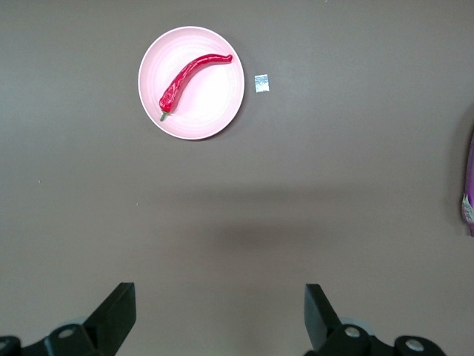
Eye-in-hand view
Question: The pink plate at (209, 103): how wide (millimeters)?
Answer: 197mm

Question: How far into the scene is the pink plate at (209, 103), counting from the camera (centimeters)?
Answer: 54.2cm

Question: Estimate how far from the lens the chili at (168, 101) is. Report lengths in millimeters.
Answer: 528mm

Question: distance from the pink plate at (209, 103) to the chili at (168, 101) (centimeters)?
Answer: 7.6cm

